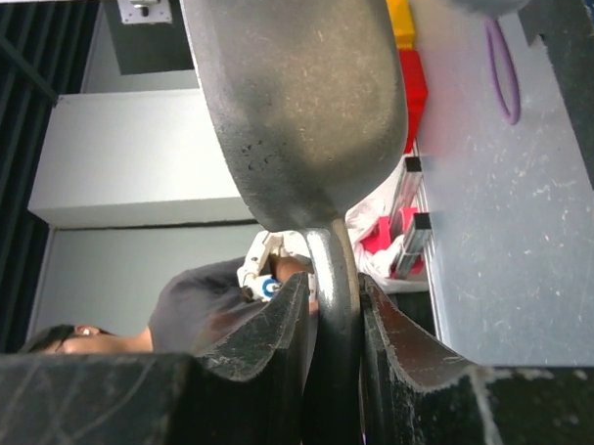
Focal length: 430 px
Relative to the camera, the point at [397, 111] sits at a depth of 10 cm.
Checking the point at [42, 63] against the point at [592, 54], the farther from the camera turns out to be the point at [42, 63].
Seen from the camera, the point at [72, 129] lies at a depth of 301 cm.
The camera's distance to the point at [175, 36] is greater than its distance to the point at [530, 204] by 81 cm.
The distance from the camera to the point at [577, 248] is 27 cm.
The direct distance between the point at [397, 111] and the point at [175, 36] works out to 119 cm.
